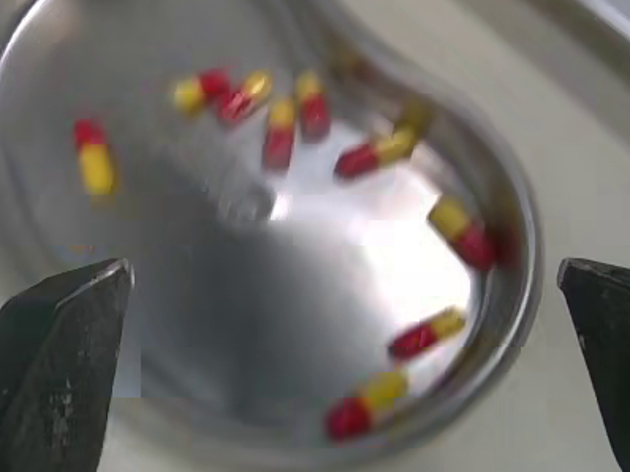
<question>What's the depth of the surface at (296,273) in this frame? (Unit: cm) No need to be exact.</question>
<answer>17 centimetres.</answer>
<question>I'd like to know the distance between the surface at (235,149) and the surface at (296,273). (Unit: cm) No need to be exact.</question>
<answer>4 centimetres.</answer>
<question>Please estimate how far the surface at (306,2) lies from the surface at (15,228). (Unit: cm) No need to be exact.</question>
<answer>10 centimetres.</answer>
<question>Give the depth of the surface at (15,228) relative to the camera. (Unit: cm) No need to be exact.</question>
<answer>16 centimetres.</answer>
